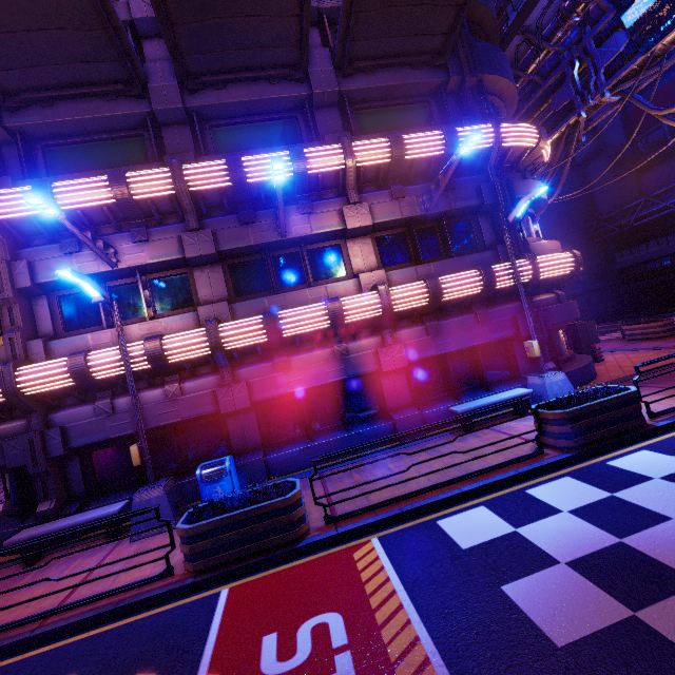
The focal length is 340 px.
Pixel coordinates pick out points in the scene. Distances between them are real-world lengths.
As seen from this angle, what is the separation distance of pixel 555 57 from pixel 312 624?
74.9ft

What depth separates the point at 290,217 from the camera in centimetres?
1071

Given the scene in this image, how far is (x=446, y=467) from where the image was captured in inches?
272

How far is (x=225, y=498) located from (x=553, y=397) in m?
9.24

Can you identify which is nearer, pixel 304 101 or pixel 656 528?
pixel 656 528

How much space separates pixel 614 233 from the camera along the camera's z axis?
115 feet

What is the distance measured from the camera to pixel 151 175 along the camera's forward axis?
9.36 meters

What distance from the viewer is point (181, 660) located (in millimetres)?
4289

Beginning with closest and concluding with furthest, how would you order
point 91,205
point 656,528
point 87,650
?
point 656,528 < point 87,650 < point 91,205

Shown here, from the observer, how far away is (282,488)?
21.6ft

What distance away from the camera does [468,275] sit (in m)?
10.5

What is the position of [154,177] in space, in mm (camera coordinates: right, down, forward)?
(-5079, -4435, 9367)

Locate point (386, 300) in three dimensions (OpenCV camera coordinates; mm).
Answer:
(1458, -1113, 10031)

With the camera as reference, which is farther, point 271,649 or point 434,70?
point 434,70

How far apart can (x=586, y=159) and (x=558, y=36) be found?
27848mm

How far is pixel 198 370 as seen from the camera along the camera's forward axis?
1005 centimetres

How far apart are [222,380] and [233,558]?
192 inches

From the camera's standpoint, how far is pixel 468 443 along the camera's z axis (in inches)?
353

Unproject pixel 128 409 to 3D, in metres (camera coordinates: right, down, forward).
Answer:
(-5.91, 2.04, 9.52)

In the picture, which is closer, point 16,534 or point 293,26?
point 16,534

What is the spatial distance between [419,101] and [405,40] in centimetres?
191

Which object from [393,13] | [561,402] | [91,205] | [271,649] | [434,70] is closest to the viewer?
[271,649]

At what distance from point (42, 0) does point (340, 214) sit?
27.8ft
